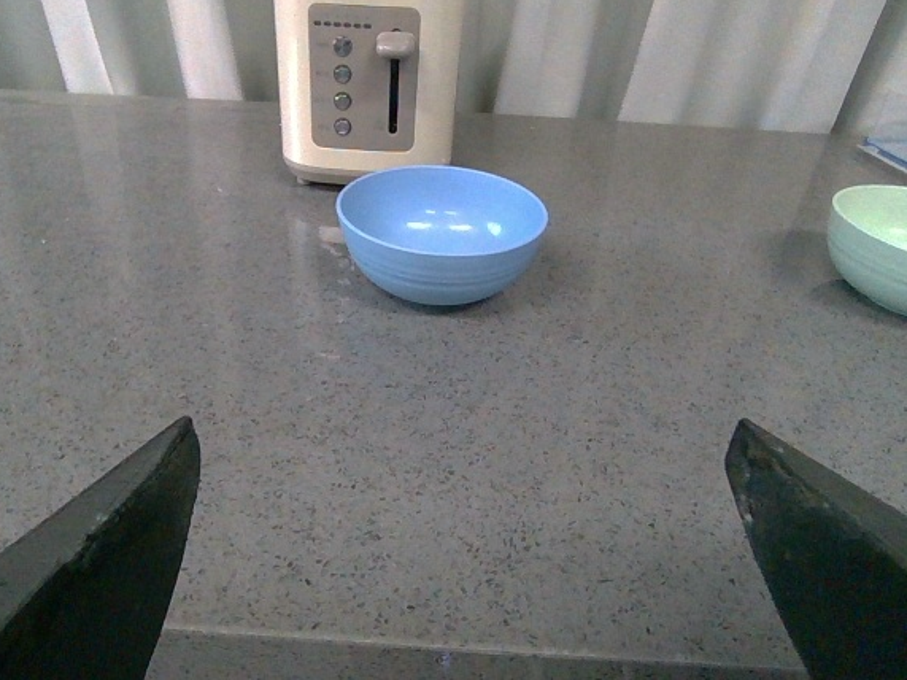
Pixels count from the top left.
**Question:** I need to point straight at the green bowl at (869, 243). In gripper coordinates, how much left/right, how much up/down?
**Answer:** 28.7 cm to the right / 9.2 cm down

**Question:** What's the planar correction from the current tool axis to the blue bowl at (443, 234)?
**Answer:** 2.5 cm to the right / 11.6 cm down

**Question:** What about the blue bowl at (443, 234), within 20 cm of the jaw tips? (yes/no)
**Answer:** no

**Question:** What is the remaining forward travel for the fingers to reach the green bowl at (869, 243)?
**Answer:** ~28.3 cm

